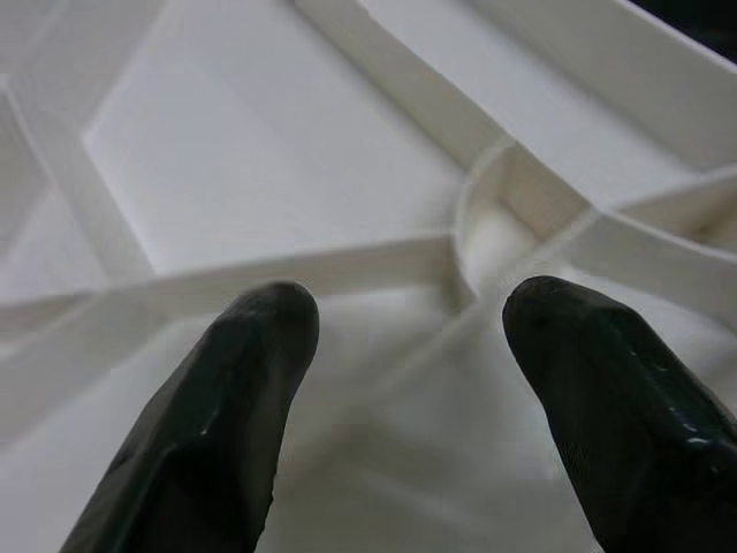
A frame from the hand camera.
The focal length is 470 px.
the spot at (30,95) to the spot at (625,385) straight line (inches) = 8.5
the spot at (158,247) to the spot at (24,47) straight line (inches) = 4.5
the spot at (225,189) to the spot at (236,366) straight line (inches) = 4.0
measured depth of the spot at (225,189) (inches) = 6.0
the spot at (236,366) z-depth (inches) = 2.5
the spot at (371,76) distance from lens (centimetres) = 15.8
